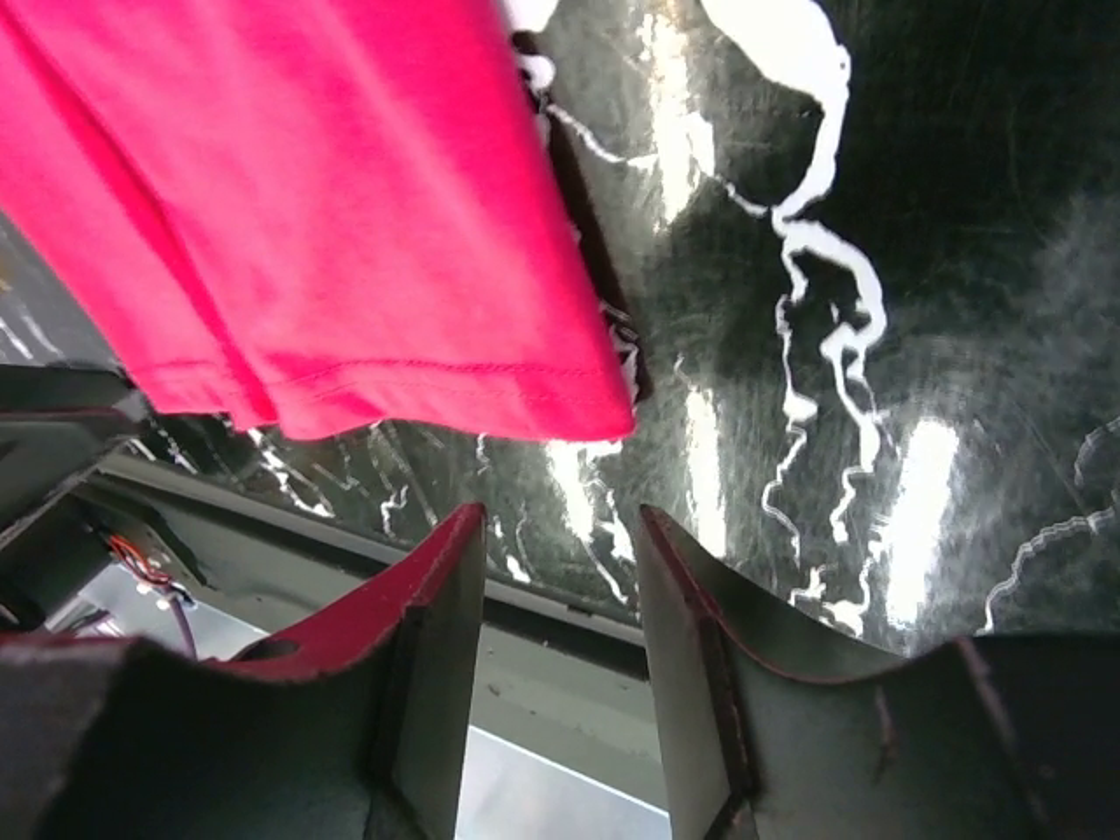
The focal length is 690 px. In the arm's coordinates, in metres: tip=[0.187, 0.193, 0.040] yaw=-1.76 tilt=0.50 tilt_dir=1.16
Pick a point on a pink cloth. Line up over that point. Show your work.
Pink cloth: at (298, 209)
Going straight down, the gripper lands at: (606, 446)
Gap right in the picture ≈ -0.079 m
Gap up in the picture ≈ 0.045 m
Picture right, in the arm's axes = (cos(yaw), sin(yaw)) = (cos(-1.76), sin(-1.76)) = (-0.188, -0.982)
Picture up, in the arm's axes = (-sin(yaw), cos(yaw)) = (0.982, -0.188)
Move = gap right × picture right + gap up × picture up = -0.079 × (-0.188, -0.982) + 0.045 × (0.982, -0.188) = (0.059, 0.069) m
New position = tip + move = (0.187, 0.193) + (0.059, 0.069) = (0.246, 0.262) m
Length of the move = √(0.059² + 0.069²) = 0.091 m
Lined up before moving (within 0.02 m)? 0.091 ≥ 0.02, so no
